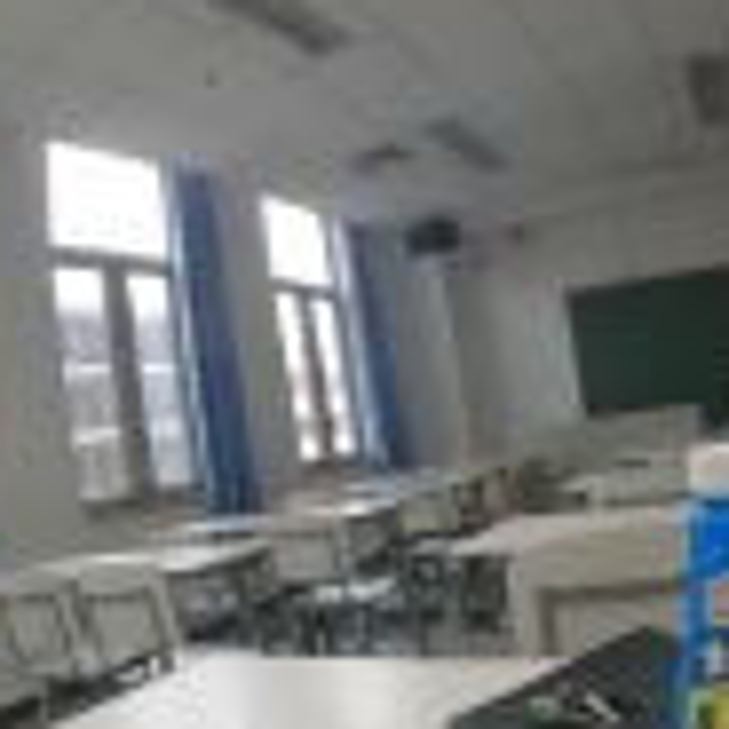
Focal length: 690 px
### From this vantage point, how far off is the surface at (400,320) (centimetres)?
It's 655.1cm away.

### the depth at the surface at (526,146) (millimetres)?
The camera is 4880mm from the surface at (526,146).

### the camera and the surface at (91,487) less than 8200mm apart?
yes

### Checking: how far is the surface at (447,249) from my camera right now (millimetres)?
Around 6309mm.

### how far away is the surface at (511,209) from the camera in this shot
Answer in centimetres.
It's roughly 632.0cm from the lens.

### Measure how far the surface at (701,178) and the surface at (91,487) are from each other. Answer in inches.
~215.9in

